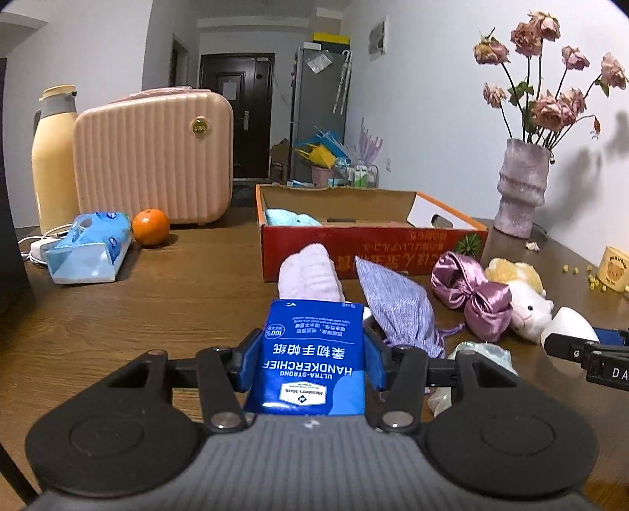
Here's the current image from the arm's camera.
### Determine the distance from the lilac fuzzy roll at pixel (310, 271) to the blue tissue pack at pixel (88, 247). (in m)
0.28

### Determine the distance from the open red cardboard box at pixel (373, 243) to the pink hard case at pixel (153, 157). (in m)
0.38

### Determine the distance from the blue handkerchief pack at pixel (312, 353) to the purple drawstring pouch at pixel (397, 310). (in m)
0.13

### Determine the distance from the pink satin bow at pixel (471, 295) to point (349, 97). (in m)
2.94

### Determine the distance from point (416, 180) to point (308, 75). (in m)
1.88

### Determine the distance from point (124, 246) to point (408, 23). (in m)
2.02

